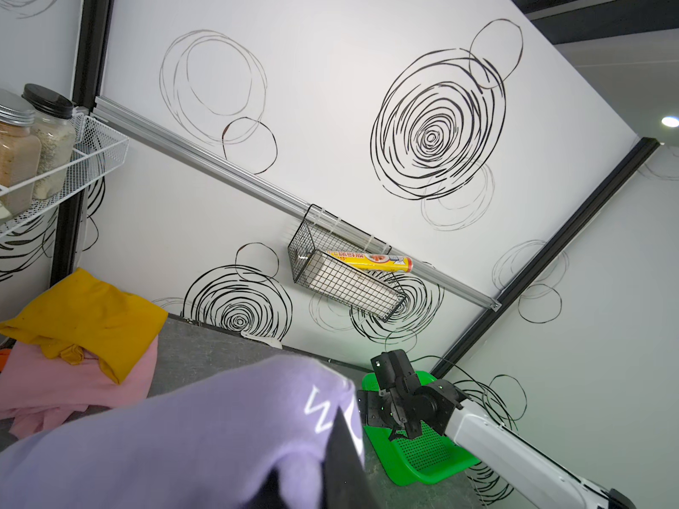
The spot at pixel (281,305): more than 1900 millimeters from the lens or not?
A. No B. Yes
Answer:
A
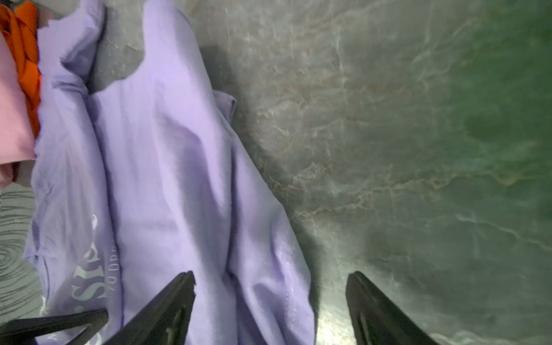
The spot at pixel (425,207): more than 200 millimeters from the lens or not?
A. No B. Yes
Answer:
A
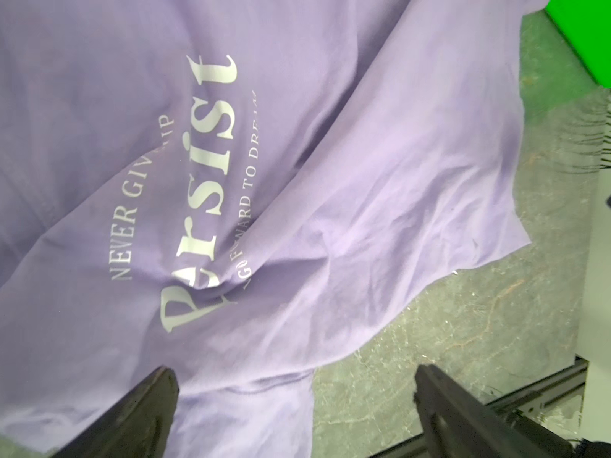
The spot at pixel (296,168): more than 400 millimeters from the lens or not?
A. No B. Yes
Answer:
A
